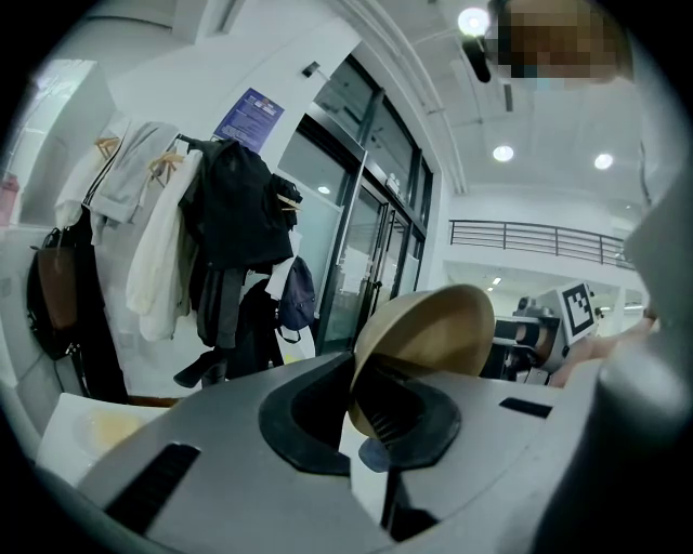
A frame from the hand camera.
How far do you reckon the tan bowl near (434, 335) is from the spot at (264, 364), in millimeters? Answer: around 848 millimeters
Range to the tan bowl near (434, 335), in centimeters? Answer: around 12.5 centimeters
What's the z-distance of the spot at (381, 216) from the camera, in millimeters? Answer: around 2384 millimeters
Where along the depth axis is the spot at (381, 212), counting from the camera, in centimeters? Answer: around 238.8 centimeters
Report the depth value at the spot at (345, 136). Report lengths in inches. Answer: around 60.2 inches
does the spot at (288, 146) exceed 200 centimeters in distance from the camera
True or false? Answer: false
